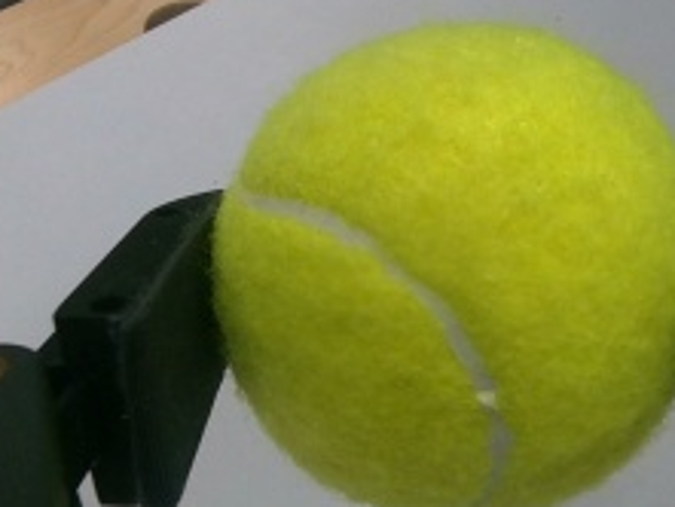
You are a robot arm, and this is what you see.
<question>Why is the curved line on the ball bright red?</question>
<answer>The curved line isn't red; it's a pale greyish white.</answer>
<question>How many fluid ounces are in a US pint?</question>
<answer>16 fluid ounces</answer>
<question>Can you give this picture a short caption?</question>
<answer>Fuzzy ball beside a gripper finger</answer>
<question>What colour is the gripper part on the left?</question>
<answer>It's black, or a very dark shade close to it.</answer>
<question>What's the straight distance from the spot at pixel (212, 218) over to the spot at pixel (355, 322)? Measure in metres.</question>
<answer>0.033</answer>
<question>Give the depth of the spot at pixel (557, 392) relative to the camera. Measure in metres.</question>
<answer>0.075</answer>
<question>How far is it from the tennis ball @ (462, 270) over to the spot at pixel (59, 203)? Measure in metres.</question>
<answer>0.257</answer>
